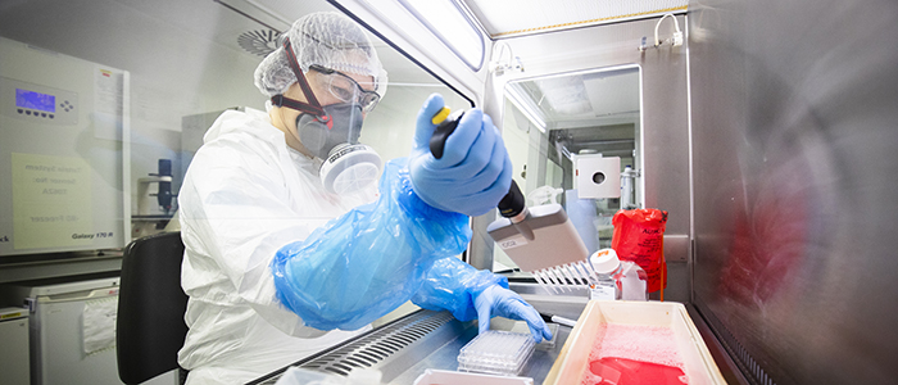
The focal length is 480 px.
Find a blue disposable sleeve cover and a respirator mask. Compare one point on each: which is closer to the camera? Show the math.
Blue disposable sleeve cover: at (367, 256), depth ≈ 62.9 cm
Respirator mask: at (335, 128), depth ≈ 78.5 cm
Comparison: 62.9 < 78.5
Answer: blue disposable sleeve cover
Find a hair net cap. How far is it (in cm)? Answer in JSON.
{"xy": [323, 51], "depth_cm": 78.0}
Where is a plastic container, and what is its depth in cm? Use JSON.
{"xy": [497, 353], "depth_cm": 66.6}
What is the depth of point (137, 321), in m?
0.69
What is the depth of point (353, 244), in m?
0.63
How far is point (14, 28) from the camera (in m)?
0.48
